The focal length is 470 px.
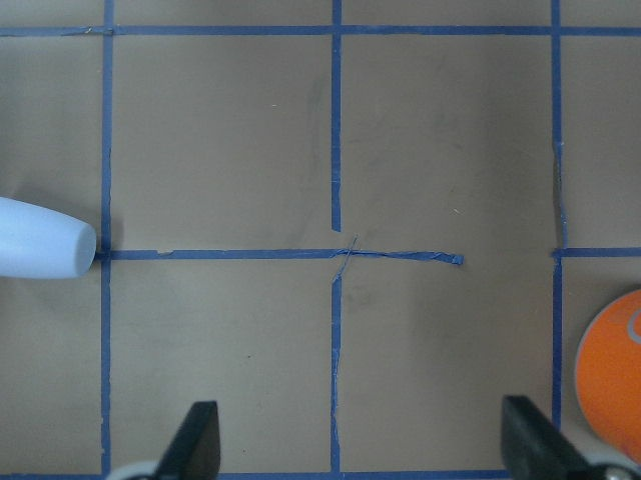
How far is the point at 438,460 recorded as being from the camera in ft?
1.635

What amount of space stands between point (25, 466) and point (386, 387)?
0.393 m

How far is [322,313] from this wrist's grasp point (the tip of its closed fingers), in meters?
0.337

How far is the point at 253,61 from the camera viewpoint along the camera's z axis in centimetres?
49.4

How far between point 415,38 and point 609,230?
294 millimetres

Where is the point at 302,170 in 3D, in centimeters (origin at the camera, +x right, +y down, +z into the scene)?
(-2.0, -7.6, 49.5)

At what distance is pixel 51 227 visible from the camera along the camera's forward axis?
1.423 ft

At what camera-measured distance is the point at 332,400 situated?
0.497 meters

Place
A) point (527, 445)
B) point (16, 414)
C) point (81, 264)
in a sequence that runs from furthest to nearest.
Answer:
point (16, 414) → point (81, 264) → point (527, 445)

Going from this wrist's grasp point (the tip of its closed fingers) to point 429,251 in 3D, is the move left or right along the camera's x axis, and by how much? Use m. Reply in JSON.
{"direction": "right", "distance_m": 0.103}

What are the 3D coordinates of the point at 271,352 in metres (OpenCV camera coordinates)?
(-0.053, 0.118, 0.496)

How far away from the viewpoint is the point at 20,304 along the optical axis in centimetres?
49.2

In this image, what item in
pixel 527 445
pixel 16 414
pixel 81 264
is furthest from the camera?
pixel 16 414

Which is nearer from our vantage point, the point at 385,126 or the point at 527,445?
the point at 527,445

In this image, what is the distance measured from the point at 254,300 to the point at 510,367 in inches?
11.15

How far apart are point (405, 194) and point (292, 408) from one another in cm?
25.8

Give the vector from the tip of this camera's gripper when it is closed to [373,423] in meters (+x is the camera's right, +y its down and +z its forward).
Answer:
(0.043, 0.137, 0.337)

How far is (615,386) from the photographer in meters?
0.433

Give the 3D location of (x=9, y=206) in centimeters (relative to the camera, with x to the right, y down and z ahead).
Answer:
(-29.0, -3.3, 43.0)

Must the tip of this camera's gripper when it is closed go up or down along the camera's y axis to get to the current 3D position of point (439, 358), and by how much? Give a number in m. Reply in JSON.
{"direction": "down", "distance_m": 0.068}

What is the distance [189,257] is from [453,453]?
352mm

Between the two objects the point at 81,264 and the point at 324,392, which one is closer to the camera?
the point at 81,264

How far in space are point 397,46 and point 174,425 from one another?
0.469 metres

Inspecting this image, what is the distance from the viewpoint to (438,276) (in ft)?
1.634

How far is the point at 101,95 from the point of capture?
492mm

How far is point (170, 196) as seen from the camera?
49.4 cm

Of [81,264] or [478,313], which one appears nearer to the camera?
[81,264]
